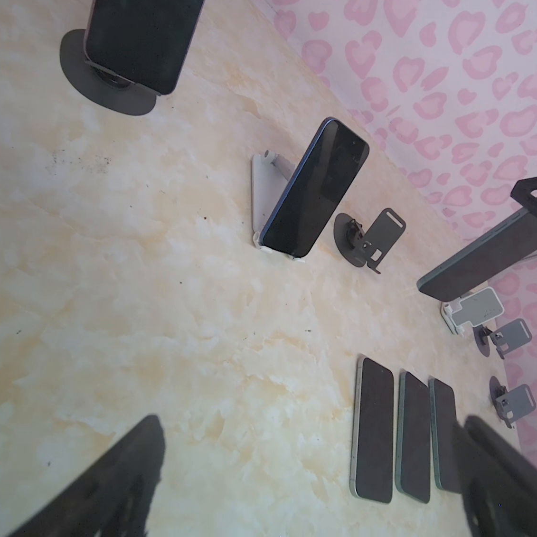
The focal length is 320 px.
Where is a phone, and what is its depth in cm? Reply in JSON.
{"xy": [334, 158], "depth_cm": 33.7}
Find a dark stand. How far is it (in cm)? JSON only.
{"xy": [107, 89], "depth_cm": 30.4}
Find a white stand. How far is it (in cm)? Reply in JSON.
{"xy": [271, 167], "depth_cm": 42.3}
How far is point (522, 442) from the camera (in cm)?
77.7
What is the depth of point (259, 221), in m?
0.377
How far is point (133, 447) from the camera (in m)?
0.078
